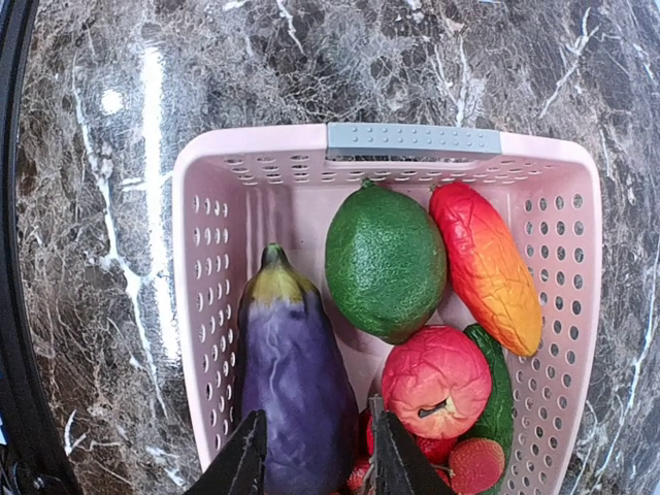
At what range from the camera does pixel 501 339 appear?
188mm

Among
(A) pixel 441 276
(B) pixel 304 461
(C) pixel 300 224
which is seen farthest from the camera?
(C) pixel 300 224

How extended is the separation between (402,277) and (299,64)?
0.157 m

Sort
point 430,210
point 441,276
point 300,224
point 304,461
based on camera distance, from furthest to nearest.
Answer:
point 300,224, point 430,210, point 441,276, point 304,461

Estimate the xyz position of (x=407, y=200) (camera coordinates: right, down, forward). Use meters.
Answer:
(0.046, -0.025, 0.180)

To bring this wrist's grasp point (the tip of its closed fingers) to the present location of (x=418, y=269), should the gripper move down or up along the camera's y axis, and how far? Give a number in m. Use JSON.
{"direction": "up", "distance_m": 0.042}

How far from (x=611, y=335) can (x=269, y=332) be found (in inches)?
11.89

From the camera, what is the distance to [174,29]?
0.211 metres

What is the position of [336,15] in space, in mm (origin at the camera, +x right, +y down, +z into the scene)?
(12, -167, 217)

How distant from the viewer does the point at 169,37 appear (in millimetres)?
212

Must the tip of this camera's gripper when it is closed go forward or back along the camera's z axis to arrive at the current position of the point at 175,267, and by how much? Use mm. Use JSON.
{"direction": "forward", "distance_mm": 44}

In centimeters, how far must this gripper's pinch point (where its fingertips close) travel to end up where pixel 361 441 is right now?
11.9

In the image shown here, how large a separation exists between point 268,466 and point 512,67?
315 mm

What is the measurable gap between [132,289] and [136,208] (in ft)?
0.181

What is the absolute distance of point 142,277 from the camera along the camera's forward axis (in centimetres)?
21.9

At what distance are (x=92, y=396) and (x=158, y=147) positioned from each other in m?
0.197

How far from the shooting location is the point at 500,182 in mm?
208

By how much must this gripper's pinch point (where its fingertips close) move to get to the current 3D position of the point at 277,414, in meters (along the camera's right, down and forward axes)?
(-0.021, 0.028, 0.063)

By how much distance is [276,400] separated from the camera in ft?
0.518

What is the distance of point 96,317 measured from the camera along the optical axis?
0.218 meters

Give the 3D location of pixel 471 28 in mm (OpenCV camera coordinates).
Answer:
(118, -171, 222)

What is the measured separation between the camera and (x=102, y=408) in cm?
22.1

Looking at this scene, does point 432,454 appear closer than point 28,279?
Yes

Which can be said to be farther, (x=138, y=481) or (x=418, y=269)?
(x=138, y=481)

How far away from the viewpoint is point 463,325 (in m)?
0.227

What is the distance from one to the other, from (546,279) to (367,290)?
12.4 cm
